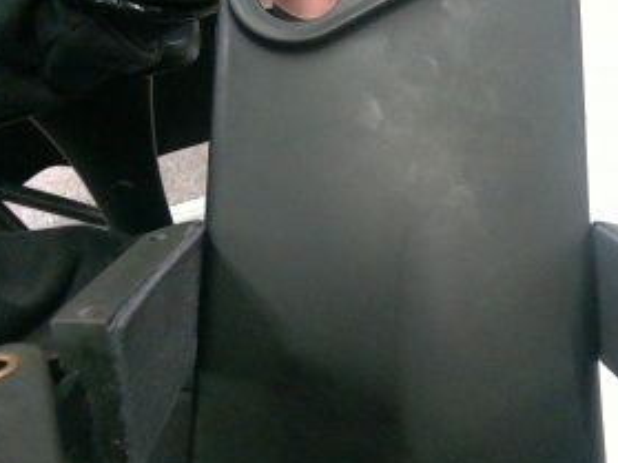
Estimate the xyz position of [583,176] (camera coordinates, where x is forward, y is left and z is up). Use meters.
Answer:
(0.081, -0.048, 0.010)

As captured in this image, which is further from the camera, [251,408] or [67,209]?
[67,209]

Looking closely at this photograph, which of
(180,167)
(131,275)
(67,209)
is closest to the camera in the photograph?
(131,275)

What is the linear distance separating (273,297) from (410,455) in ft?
0.112

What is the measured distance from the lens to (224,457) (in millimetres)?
79

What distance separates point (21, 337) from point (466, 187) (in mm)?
313

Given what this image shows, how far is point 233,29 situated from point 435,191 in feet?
0.149

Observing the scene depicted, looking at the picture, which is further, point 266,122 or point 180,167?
point 180,167

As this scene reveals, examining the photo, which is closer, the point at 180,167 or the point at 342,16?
the point at 342,16

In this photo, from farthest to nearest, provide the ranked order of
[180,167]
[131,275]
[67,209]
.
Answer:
[180,167], [67,209], [131,275]

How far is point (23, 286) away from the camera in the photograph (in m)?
0.332

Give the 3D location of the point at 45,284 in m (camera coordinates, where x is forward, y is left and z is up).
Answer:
(0.339, 0.176, -0.036)

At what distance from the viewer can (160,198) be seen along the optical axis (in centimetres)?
52.9

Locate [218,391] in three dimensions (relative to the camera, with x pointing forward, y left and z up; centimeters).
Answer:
(8.0, 1.5, -2.6)

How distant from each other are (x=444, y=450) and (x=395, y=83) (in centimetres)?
6.2

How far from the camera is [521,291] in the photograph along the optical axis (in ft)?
0.256

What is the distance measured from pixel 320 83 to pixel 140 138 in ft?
1.420

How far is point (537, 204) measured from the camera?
7.9cm

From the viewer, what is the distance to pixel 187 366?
0.081 metres

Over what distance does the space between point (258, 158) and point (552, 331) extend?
0.190 feet

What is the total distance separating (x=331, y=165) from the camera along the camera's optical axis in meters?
0.081

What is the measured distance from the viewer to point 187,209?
144.9 cm

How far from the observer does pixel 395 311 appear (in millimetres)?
79
